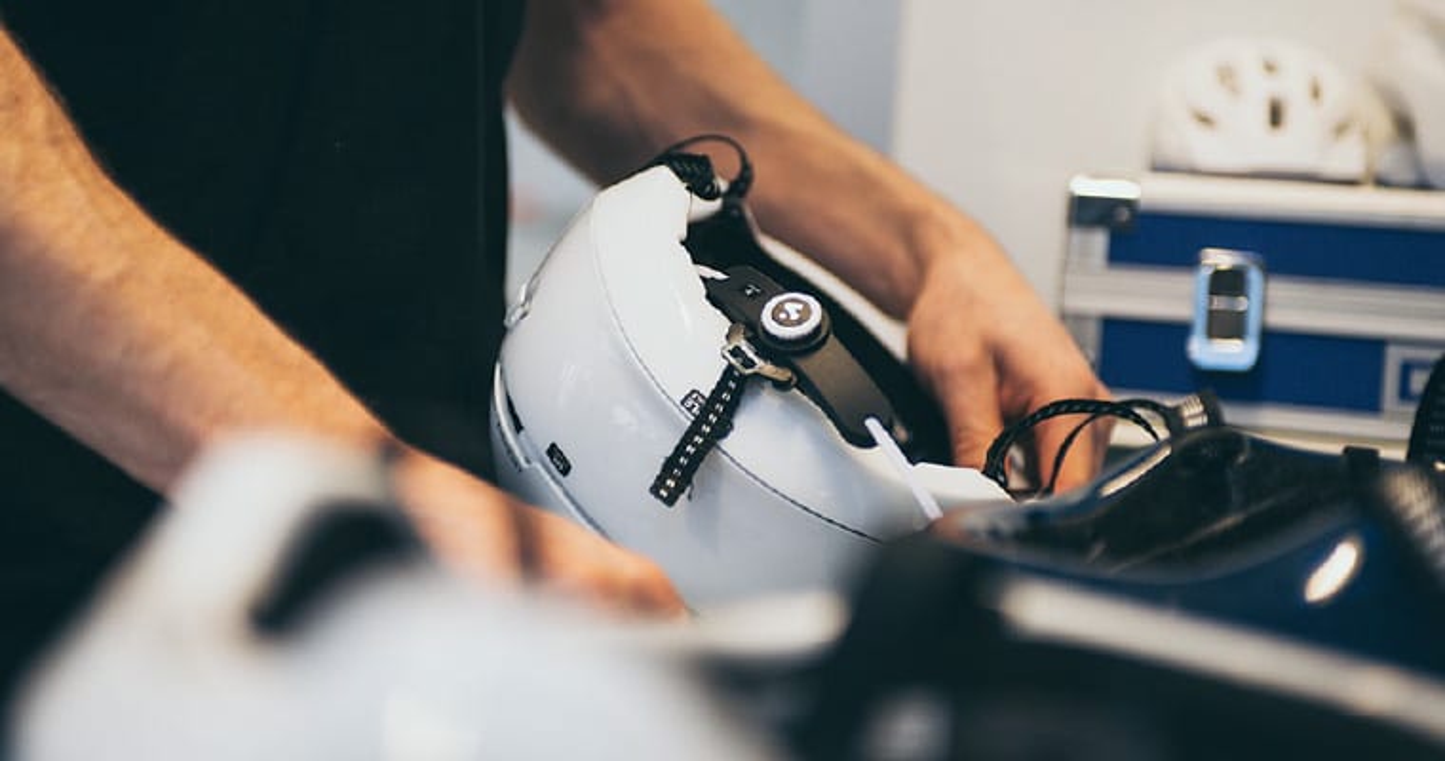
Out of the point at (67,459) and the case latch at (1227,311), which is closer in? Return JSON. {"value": "point at (67,459)"}
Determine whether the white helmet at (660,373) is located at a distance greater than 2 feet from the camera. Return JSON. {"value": true}
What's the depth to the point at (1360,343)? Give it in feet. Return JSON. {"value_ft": 6.3}
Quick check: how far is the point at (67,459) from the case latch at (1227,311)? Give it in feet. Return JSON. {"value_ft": 3.4}
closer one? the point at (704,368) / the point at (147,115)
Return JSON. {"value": "point at (704,368)"}
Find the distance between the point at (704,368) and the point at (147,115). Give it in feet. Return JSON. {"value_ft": 1.3}
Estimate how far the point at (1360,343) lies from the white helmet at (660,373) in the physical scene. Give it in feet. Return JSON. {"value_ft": 3.3}
